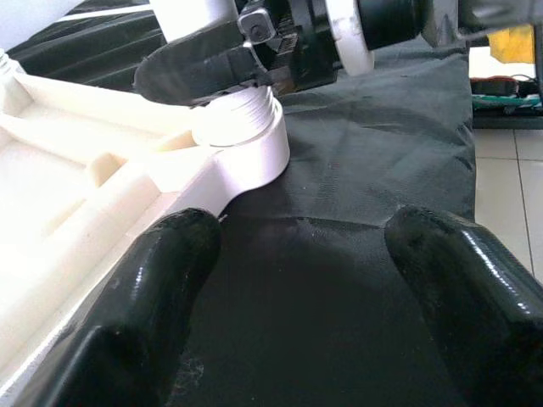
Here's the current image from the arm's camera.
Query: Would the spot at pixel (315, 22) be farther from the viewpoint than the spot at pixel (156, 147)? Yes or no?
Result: no
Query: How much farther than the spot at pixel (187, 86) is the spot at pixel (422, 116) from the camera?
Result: 4.6cm
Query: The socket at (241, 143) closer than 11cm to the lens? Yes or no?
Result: no
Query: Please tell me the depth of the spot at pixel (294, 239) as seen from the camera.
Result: 14.2cm
